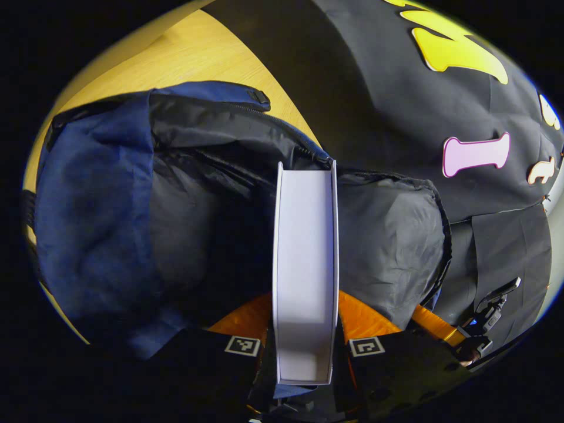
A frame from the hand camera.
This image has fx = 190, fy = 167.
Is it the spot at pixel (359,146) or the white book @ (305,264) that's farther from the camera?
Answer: The more distant is the spot at pixel (359,146).
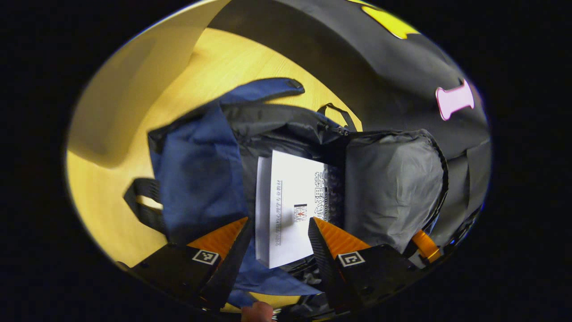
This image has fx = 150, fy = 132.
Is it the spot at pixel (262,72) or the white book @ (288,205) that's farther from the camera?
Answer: The more distant is the spot at pixel (262,72).
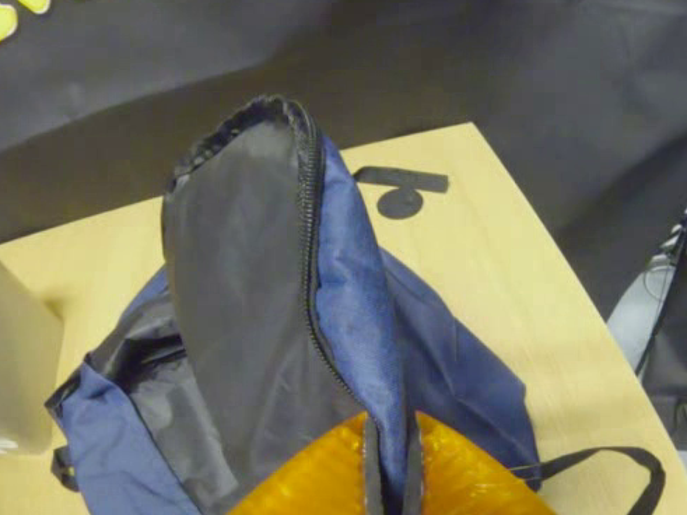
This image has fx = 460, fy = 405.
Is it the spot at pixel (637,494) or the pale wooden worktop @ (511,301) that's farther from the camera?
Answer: The more distant is the pale wooden worktop @ (511,301).
